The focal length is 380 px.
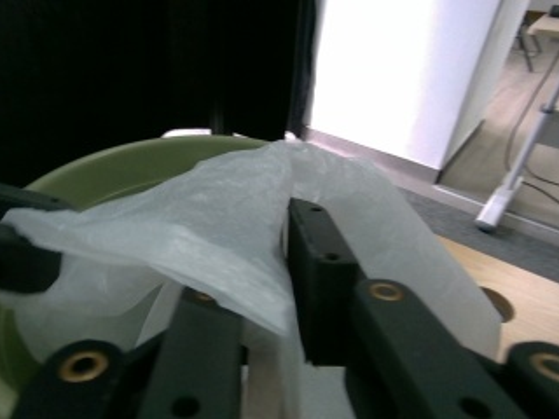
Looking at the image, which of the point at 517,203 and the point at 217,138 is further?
the point at 517,203

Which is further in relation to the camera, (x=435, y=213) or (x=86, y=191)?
(x=435, y=213)

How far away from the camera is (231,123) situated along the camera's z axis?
5.710 ft

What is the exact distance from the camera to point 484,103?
6.963 feet

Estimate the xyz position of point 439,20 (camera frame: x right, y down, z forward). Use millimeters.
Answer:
(614, -735, 1530)

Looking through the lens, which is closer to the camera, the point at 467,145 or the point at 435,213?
the point at 435,213

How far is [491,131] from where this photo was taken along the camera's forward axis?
235.8cm

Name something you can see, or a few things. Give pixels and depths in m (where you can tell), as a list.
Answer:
- film (222, 201)
- bin (109, 164): 0.248 m

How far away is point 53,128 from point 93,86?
193mm

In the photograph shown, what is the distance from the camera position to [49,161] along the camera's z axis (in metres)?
1.16

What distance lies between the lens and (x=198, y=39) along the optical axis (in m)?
1.46

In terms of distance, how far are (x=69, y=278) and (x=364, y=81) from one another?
1833 mm

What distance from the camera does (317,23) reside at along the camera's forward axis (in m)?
1.77

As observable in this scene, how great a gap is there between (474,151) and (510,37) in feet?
1.83

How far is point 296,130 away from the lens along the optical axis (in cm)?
206.8

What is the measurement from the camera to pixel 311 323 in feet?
0.26

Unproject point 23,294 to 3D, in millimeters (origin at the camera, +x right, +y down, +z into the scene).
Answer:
(-90, 30, 125)

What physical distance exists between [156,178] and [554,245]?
1722 millimetres
